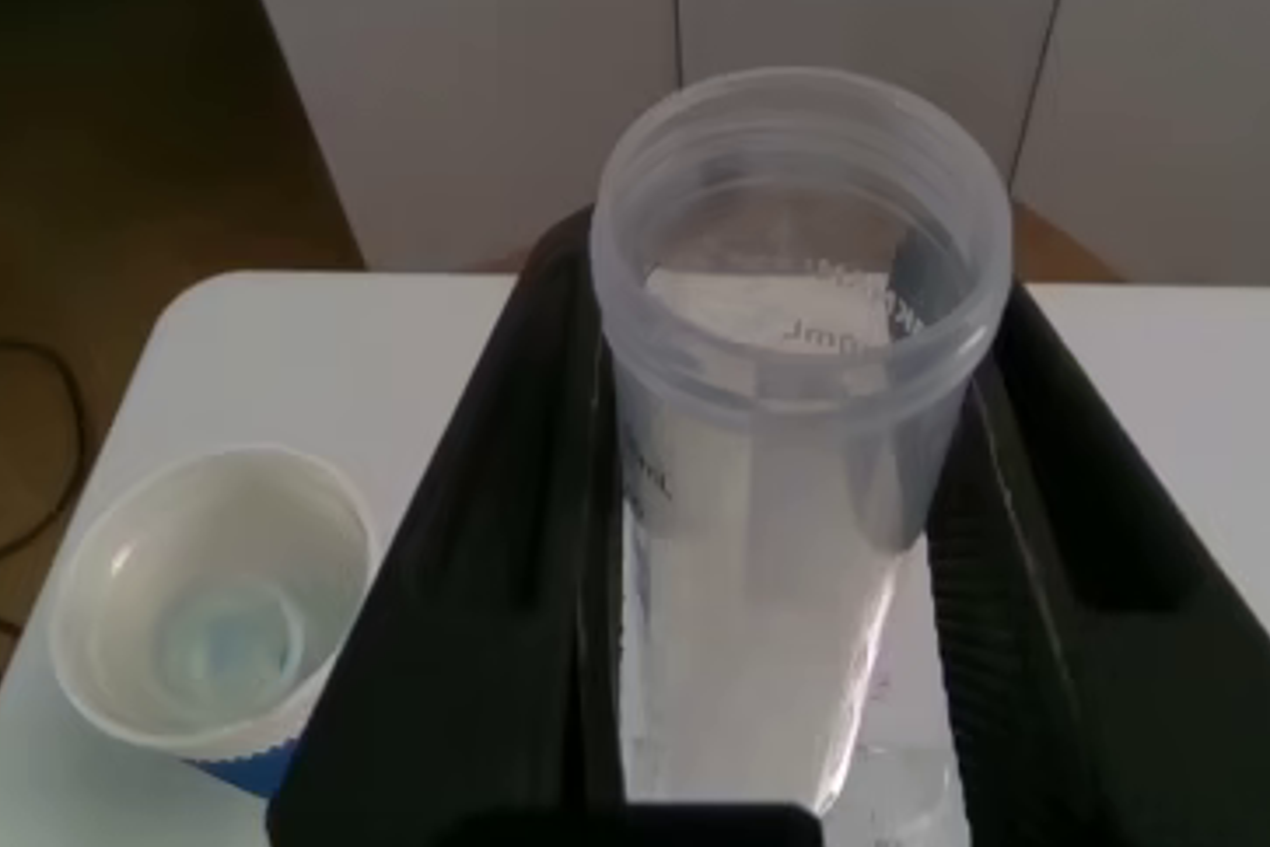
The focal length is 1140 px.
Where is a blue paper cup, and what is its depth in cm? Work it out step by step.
Pixel: (218, 575)
Edges: (139, 744), (275, 448)
Size in the image = √((275 − 139)² + (744 − 448)²) = 326 px
Actual size ≈ 7.3 cm
Distance = focal length × actual size ÷ size in the image = 1140 × 7.3 ÷ 326 = 25.5 cm
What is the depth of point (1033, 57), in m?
1.22
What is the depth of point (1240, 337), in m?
0.39
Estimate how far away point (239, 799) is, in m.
0.32
